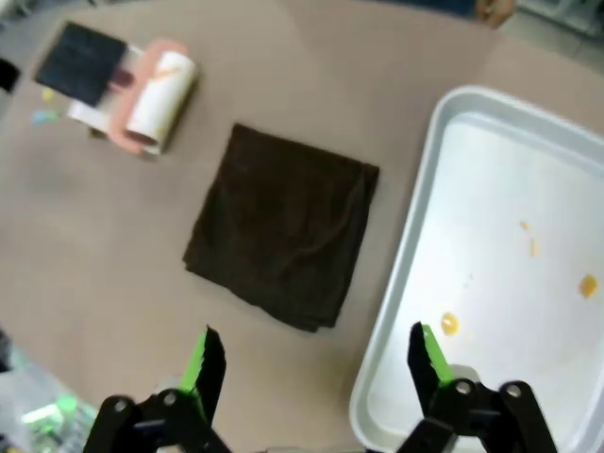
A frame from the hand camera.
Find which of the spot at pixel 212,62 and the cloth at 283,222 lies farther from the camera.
The spot at pixel 212,62.
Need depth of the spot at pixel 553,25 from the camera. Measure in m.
About 0.976 m.
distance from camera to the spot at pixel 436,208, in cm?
About 30.8 cm.
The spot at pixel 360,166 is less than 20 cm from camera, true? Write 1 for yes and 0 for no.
0
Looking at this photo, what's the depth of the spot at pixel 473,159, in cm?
About 31.0 cm.
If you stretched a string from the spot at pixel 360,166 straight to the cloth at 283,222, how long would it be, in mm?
About 90 mm.
